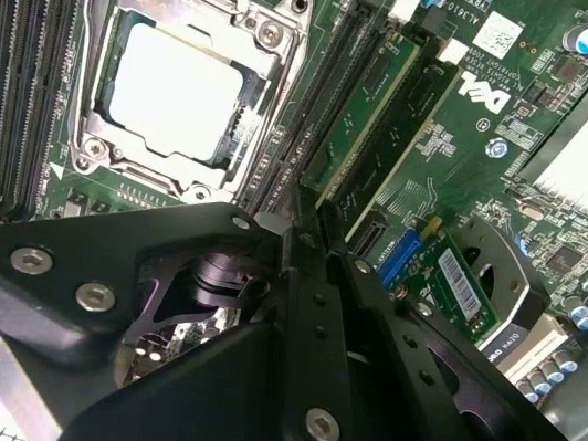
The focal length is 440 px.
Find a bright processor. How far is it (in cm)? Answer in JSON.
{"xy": [172, 88], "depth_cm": 16.1}
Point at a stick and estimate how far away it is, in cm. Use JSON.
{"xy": [366, 111], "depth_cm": 15.4}
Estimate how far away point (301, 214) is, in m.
0.146
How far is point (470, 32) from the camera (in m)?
0.152
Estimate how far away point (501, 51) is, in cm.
15.4
